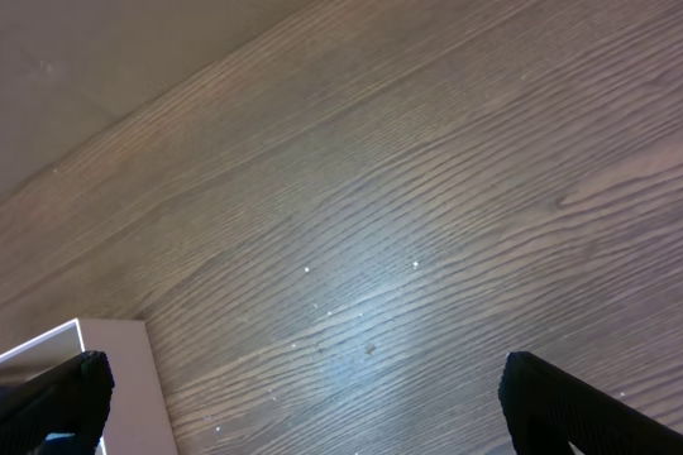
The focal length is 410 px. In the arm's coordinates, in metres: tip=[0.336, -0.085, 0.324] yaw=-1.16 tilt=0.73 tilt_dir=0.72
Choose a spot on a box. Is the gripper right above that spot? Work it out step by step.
Box: pixel (139, 435)
Spot straight below the gripper: (389, 344)
Offset right in the image ≈ -0.240 m
Offset up in the image ≈ -0.088 m
Image right, in the arm's axes = (cos(yaw), sin(yaw)) = (cos(-1.16), sin(-1.16)) = (0.399, -0.917)
Image up, in the arm's axes = (-sin(yaw), cos(yaw)) = (0.917, 0.399)
Move = offset right × image right + offset up × image up = -0.240 × (0.399, -0.917) + (-0.088) × (0.917, 0.399) = (-0.176, 0.185) m
New position = tip + move = (0.336, -0.085) + (-0.176, 0.185) = (0.160, 0.100) m
Distance to move = √((-0.176)² + 0.185²) = 0.255 m
Lined up (within 0.02 m)? 0.255 ≥ 0.02, so no
